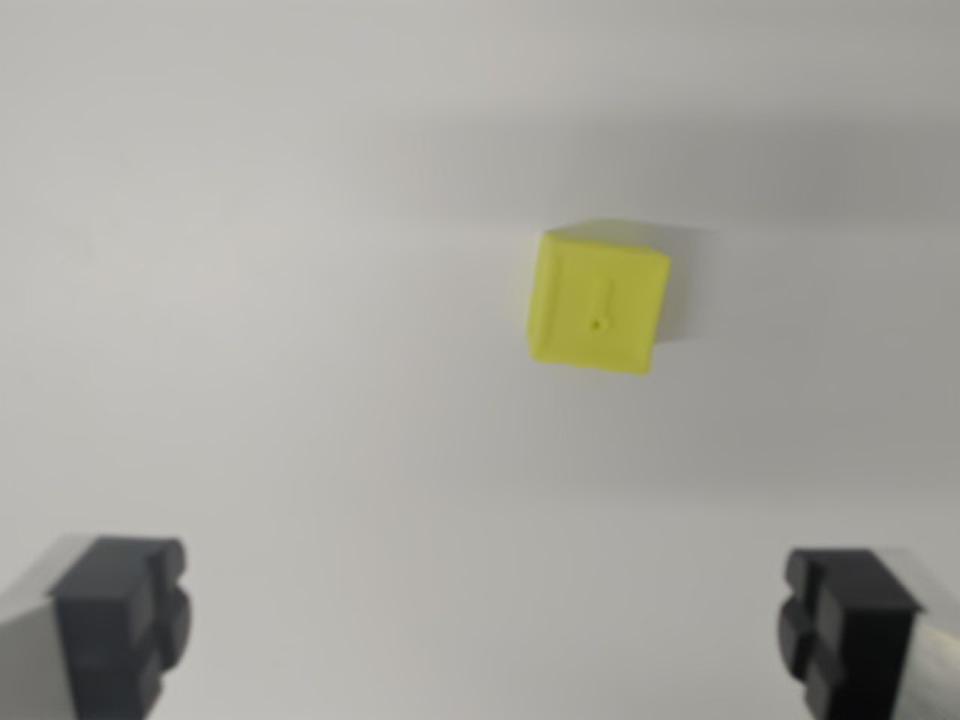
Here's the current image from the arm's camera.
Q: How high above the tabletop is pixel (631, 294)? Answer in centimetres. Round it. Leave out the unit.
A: 5
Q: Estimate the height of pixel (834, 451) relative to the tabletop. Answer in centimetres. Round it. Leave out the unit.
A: 0
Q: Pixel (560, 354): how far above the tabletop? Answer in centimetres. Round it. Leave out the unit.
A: 5
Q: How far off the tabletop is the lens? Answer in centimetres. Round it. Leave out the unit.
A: 38
